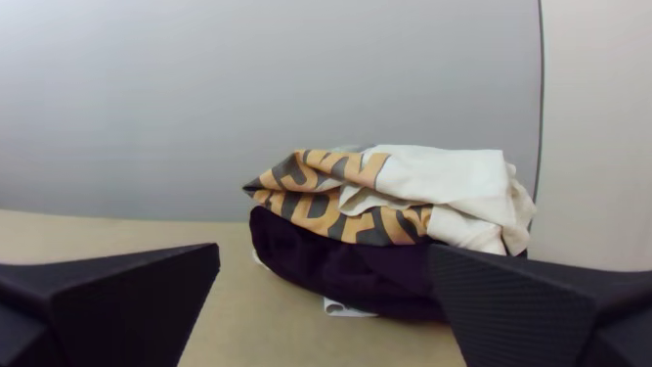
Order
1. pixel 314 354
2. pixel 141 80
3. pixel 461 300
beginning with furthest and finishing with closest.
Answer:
pixel 141 80 → pixel 314 354 → pixel 461 300

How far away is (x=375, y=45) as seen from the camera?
623mm

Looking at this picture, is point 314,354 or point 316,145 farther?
point 316,145

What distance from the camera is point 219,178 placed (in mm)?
672

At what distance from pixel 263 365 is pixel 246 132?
48.9 cm

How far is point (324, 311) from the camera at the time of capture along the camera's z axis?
1.080ft

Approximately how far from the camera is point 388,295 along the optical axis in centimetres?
29.5

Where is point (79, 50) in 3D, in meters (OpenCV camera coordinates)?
(-0.572, -0.299, 0.576)

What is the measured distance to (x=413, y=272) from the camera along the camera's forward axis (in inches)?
11.23

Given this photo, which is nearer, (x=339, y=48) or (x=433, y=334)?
(x=433, y=334)

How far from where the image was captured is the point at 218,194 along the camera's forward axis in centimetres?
68.0

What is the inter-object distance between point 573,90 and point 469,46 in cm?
25.7

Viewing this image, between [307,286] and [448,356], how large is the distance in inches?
6.28

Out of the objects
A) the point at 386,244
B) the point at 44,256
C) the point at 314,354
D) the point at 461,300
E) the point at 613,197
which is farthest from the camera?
the point at 613,197

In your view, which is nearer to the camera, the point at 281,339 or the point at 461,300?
the point at 461,300

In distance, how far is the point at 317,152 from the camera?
349 millimetres

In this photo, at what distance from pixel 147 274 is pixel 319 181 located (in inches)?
11.39

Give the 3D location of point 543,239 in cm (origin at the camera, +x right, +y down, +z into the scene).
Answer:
(54.0, 14.5, 70.0)

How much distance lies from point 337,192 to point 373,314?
0.135 meters

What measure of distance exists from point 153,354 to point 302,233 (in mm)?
292

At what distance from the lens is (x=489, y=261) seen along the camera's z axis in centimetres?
7.2

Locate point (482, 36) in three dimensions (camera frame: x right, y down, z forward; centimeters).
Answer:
(34.2, -31.6, 62.4)

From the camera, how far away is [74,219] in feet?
1.735
